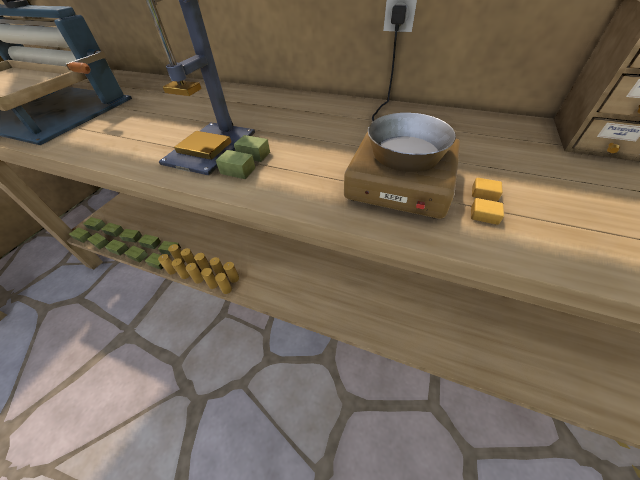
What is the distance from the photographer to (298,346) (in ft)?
3.915

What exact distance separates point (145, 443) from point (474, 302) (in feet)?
4.193

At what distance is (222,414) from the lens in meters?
1.035

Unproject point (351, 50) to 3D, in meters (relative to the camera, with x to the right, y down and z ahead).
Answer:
(0.096, -0.578, 0.861)

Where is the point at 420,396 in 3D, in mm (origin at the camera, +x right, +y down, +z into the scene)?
(374, 582, 1050)

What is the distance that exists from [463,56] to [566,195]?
47.0 centimetres

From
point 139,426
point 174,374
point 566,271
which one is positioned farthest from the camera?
point 174,374

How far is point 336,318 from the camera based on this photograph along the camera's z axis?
103.0 cm

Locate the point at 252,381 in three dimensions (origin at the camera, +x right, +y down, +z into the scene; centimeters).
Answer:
(-26.5, 55.5, 110.7)

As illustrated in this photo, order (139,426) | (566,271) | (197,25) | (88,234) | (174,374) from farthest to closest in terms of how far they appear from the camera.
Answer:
(88,234)
(174,374)
(139,426)
(197,25)
(566,271)

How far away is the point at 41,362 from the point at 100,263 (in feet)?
1.706

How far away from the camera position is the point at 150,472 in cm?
93.1

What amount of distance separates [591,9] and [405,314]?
930 mm

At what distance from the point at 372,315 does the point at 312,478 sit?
1.801ft

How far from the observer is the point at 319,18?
833 millimetres

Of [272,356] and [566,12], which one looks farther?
[272,356]

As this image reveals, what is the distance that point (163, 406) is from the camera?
3.478 feet

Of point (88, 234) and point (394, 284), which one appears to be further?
point (88, 234)

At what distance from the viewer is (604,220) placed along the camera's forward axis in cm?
52.1

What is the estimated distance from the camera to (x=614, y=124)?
23.76 inches

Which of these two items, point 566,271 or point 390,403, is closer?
point 566,271

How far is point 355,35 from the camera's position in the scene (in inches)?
32.66

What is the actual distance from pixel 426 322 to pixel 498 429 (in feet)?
1.413
